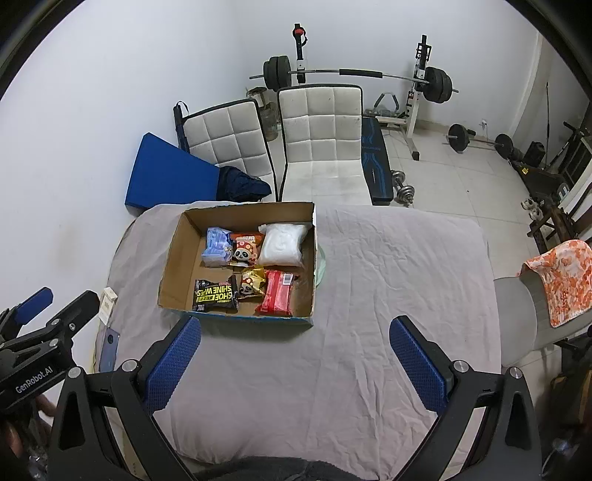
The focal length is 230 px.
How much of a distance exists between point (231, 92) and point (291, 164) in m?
0.854

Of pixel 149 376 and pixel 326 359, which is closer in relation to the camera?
pixel 149 376

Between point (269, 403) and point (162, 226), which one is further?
point (162, 226)

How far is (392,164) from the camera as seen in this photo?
65.97 inches

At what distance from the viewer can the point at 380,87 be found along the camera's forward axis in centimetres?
158.4

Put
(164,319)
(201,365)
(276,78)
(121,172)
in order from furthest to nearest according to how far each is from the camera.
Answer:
(276,78)
(121,172)
(164,319)
(201,365)

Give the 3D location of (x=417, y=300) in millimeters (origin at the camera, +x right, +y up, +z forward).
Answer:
(288, -114, 464)

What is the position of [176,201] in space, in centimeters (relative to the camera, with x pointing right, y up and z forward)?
(-46.6, 20.1, 80.6)

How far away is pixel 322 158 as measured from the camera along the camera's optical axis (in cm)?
112.9

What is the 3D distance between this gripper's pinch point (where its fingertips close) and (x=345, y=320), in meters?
0.374

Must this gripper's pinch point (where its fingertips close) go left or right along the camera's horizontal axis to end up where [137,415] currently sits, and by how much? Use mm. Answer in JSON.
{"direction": "left", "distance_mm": 48}

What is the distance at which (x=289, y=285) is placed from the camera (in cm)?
48.8

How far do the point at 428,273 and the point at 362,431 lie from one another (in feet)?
1.301

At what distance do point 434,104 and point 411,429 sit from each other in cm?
257.2

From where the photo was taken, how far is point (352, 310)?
47.8 cm

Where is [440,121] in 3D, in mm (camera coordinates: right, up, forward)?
(1590, 1404, 1777)

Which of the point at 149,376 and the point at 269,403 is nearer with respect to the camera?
the point at 149,376

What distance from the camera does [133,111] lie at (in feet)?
1.881

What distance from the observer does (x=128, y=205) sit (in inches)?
25.73

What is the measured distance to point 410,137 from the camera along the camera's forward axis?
1770 mm

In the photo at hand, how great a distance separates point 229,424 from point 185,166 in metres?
0.925

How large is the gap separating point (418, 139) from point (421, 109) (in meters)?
0.351

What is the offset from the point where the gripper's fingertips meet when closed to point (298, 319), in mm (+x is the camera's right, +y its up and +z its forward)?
(8, -87, 271)

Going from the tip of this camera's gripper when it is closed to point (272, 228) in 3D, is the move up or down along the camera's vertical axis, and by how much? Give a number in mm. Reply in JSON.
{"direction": "up", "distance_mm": 91}

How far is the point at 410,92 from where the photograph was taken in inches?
57.61

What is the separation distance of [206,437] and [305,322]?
0.364 m

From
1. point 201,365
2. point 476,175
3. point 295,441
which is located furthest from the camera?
point 476,175
